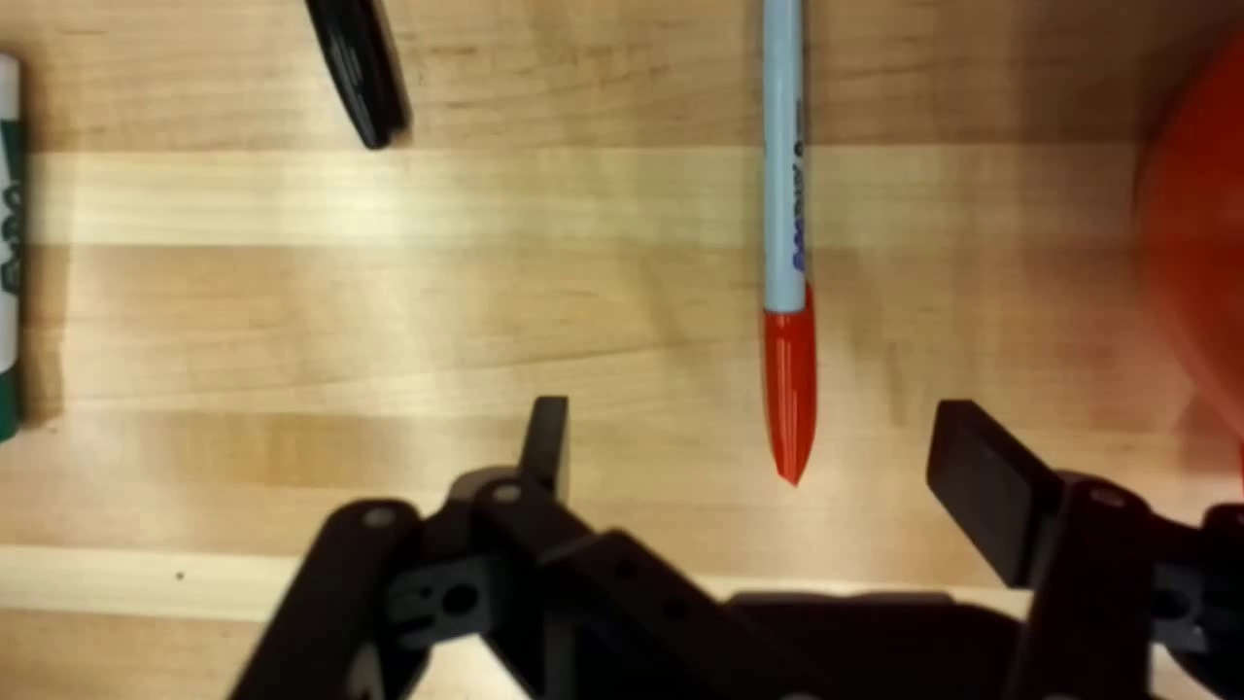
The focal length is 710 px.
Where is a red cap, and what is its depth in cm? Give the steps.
Pixel: (788, 327)
Endpoints: (766, 385), (815, 385)
Apparent span = 815 - 766 = 49 px
Actual span ≈ 1.3 cm
Depth = focal length * actual span / apparent span = 710 * 1.3 / 49 = 18.8 cm
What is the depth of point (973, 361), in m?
0.20
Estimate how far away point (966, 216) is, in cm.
18.6
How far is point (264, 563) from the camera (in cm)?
24.1
